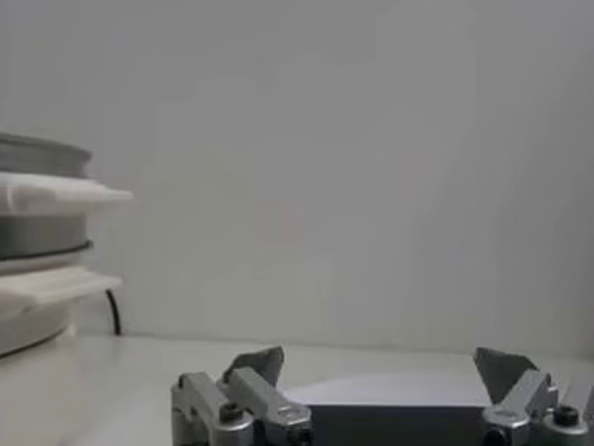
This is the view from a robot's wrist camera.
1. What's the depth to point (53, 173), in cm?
35.5 cm.
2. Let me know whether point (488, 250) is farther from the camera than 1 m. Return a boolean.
False
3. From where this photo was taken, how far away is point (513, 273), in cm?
63.2 cm.
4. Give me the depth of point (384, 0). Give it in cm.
63.2 cm.
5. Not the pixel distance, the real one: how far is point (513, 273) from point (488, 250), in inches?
1.8 in.
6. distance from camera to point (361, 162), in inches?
25.6 in.
